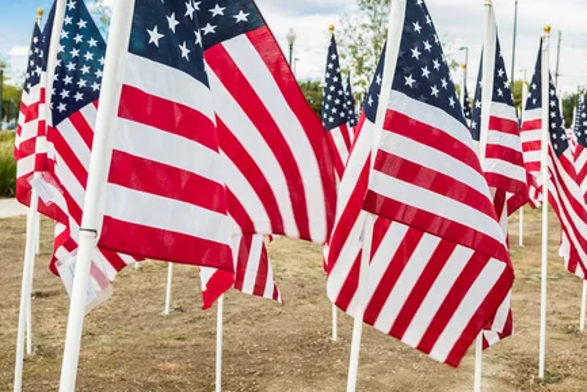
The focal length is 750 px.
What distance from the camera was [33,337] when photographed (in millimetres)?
8135

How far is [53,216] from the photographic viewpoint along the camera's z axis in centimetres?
508

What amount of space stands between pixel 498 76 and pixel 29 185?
370 centimetres

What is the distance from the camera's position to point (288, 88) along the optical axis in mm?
4106

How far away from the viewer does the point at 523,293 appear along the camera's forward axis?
11.0 metres

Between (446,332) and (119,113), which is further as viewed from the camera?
(446,332)

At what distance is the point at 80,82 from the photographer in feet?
16.3

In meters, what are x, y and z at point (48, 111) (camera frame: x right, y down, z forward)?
(-1.68, -0.57, 5.10)

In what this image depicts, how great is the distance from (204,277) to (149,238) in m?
2.82

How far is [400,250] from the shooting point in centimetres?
420

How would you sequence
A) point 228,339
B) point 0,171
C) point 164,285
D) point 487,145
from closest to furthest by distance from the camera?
point 487,145 < point 228,339 < point 164,285 < point 0,171

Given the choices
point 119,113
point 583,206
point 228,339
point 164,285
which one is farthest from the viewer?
point 164,285

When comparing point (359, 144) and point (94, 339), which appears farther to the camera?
point (94, 339)

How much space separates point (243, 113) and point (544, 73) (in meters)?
3.87

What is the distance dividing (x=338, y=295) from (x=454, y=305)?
0.71 meters

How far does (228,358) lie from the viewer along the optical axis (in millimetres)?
7602

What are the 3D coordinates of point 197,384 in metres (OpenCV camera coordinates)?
(-0.88, 1.71, 6.80)

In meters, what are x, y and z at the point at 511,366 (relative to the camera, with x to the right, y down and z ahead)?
(2.19, 1.71, 7.54)

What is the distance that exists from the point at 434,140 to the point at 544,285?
3786 millimetres

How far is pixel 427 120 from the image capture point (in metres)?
3.79

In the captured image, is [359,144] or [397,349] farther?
[397,349]

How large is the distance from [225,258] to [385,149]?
104 centimetres

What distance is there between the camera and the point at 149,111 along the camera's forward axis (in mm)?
2943
